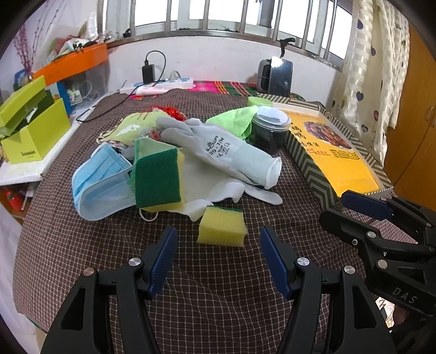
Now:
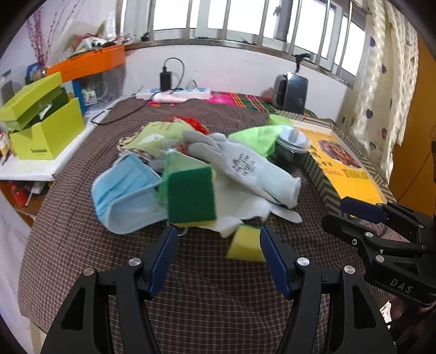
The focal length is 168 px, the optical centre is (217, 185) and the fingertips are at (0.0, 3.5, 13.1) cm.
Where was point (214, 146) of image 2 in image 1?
[185, 130]
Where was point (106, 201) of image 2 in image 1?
[82, 191]
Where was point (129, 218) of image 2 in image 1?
[103, 205]
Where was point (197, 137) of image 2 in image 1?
[169, 122]
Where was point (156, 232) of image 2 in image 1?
[128, 219]
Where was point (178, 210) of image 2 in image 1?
[146, 194]
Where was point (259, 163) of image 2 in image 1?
[234, 144]
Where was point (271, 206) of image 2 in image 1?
[247, 187]
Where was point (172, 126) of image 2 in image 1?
[148, 115]
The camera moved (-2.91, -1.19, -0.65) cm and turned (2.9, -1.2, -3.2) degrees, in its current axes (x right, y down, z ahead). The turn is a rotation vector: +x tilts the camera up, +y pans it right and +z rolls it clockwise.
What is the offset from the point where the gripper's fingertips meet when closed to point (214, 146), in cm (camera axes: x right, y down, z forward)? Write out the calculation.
Match in image 1: (185, 130)
Lens distortion: small
Corrected for the turn = (185, 130) rotated by (-2.9, 1.2, 3.2) degrees = (192, 138)
Disparity in x = 192 - 214 = -22 px
Pixels from centre = 192 - 217 = -25 px
Depth = (focal length · move right - pixels from centre · move ahead) / disparity = (168 · (-2.91) - (-25) · (-0.65)) / (-22) = (-488.88 - 16.25) / (-22) = -505.13 / (-22) = 23.0 cm
Right of the camera = (x - centre x) · depth / focal length = (214 - 217) · 23.0 / 168 = -0.4 cm
Down from the camera = (y - centre y) · depth / focal length = (146 - 185) · 23.0 / 168 = -5.3 cm
Offset = (right, down, depth) - fingertips = (-0.4, -5.3, 23.0) - (0.0, 3.5, 13.1) = (-0.4, -8.8, 9.9) cm
Would the fingertips close on that exact spot? no
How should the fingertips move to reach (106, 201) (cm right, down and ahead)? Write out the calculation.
Match in image 1: (82, 191)
Lens distortion: too large to triangulate
Estimated depth ≈ 16.0 cm
Right of the camera ≈ -12.5 cm
Down from the camera ≈ 1.9 cm
Offset = (right, down, depth) - fingertips = (-12.5, 1.9, 16.0) - (0.0, 3.5, 13.1) = (-12.5, -1.6, 2.9) cm
Would the fingertips close on that exact spot? no
